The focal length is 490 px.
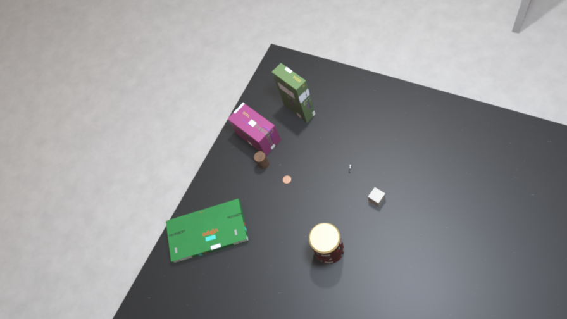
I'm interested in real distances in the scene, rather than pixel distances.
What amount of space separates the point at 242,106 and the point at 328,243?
47.5 centimetres

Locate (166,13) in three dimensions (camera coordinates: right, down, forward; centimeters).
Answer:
(-63.6, -79.0, 265.5)

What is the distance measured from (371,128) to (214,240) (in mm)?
524

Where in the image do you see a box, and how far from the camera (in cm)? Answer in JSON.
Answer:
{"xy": [254, 128], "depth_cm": 133.3}

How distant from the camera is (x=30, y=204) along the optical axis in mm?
2295

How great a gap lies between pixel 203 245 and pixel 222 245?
5.2 centimetres

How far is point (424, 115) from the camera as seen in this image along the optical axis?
4.407 feet

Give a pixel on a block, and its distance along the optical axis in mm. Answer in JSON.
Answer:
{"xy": [376, 197], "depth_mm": 1238}

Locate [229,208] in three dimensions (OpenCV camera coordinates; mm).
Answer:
(-145, 132, 1317)

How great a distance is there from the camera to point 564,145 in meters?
1.230

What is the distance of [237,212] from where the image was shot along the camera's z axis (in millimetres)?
1307

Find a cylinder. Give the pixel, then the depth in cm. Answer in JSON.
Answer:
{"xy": [261, 160], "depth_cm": 132.9}

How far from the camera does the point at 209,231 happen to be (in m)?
1.300

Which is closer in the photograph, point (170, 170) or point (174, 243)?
point (174, 243)

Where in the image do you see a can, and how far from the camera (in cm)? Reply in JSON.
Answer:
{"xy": [326, 243], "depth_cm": 113.2}

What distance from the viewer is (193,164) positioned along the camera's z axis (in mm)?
2211

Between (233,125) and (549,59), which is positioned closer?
(233,125)

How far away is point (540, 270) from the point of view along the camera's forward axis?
1118mm

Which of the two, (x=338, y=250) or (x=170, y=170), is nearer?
(x=338, y=250)

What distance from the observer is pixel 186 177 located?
7.179 ft

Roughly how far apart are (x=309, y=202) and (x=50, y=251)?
1.427m
